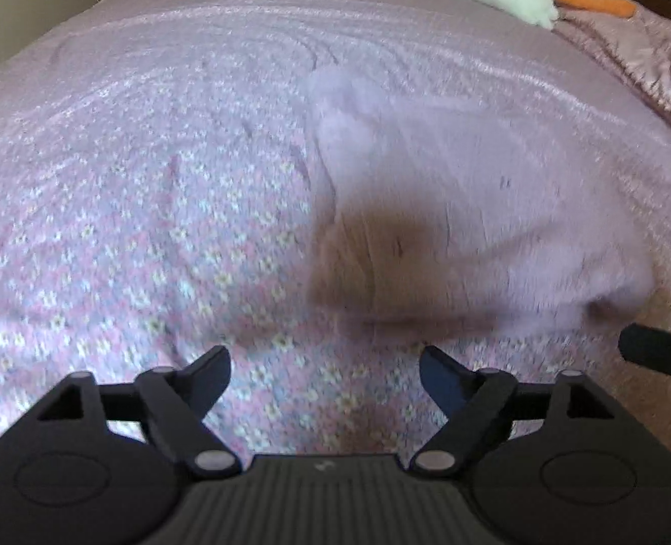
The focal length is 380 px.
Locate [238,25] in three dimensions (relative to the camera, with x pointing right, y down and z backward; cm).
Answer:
(-15.0, -38.7, -48.6)

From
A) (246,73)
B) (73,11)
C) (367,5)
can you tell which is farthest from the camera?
(73,11)

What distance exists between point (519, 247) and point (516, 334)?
0.06 m

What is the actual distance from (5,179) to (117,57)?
27.1 cm

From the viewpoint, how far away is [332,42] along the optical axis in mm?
449

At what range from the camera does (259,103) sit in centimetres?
32.6

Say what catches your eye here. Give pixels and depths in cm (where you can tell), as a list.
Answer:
- shiny pink quilt [664,60]
- pink flowered bedspread [116,201]: 23.7 cm
- small pale pink knitted garment [462,212]: 19.3 cm

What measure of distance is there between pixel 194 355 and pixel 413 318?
0.373 feet

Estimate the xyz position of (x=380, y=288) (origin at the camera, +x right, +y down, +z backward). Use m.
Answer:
(0.020, 0.007, -0.167)

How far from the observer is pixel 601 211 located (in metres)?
0.18

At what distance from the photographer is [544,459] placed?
2.16 inches

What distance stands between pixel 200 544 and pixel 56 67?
0.66m

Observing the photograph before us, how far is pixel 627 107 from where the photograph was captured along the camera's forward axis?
50.6cm

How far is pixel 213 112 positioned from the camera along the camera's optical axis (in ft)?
1.03

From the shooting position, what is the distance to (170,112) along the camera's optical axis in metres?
0.31

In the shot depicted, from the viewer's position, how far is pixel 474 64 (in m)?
0.46

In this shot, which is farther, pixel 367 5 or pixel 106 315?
pixel 367 5

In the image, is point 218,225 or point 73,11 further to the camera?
point 73,11
